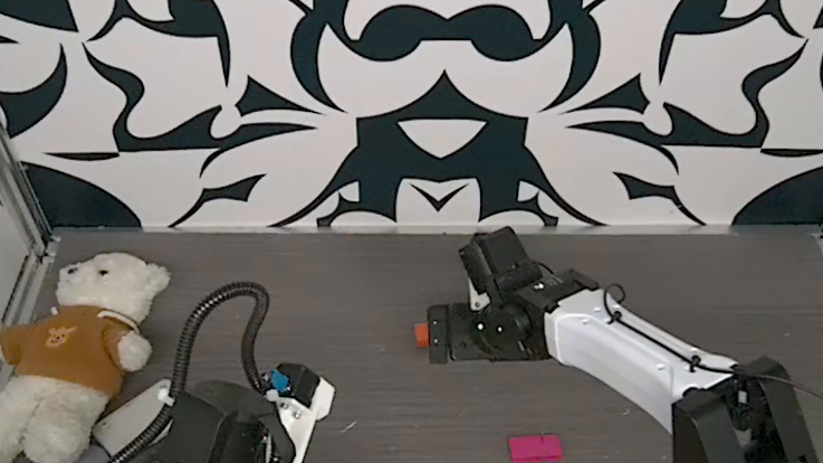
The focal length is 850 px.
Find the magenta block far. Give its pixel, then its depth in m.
(523, 447), 1.000 m
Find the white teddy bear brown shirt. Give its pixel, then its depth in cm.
(67, 362), 99.6 cm
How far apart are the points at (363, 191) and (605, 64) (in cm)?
37.6
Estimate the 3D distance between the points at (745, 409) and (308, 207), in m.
0.755
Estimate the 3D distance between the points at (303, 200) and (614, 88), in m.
0.461
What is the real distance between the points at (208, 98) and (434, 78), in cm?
29.6
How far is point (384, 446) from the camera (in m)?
1.008
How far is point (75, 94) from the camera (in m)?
1.098
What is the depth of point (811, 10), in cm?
101.5
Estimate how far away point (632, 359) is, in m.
0.680
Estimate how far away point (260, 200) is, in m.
1.231
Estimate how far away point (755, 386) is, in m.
0.620
